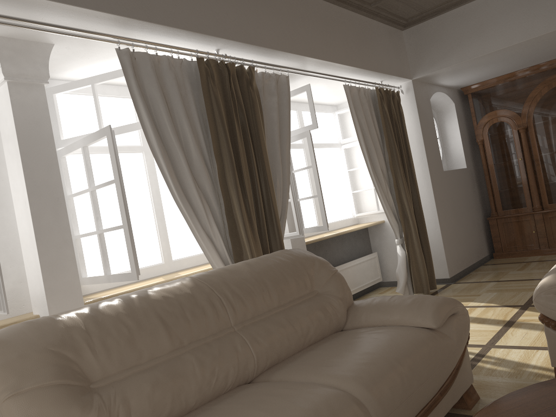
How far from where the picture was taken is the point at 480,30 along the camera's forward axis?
15.9 feet

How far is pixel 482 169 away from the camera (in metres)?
6.75

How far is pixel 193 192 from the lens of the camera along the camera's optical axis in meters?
2.99

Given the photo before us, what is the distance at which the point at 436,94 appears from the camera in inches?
235

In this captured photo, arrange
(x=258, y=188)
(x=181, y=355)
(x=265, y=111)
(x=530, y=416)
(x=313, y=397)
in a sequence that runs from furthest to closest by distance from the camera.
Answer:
(x=265, y=111), (x=258, y=188), (x=181, y=355), (x=313, y=397), (x=530, y=416)

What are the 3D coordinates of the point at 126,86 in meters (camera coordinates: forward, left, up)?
(3.74, 1.18, 0.95)

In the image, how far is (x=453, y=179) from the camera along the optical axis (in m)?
5.85

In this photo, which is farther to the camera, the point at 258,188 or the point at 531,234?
the point at 531,234

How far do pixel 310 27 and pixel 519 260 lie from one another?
3969 mm

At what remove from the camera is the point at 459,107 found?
6382 mm

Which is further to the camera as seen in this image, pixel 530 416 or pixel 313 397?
pixel 313 397

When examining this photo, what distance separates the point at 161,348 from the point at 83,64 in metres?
2.17

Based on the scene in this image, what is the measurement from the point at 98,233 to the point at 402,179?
3.08 meters

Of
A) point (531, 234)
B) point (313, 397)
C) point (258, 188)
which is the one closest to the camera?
point (313, 397)

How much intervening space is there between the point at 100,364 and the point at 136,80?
5.70ft

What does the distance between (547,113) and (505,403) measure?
5.29 meters

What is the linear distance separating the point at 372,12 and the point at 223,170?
2.63 metres

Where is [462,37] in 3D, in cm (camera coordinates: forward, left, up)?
(496, -190, 176)

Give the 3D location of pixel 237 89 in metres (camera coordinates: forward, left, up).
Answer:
(3.35, 0.28, 0.83)

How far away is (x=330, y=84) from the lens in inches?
193

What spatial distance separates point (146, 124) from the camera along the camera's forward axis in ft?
9.21

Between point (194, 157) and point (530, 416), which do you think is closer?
point (530, 416)

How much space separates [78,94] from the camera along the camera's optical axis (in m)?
3.43
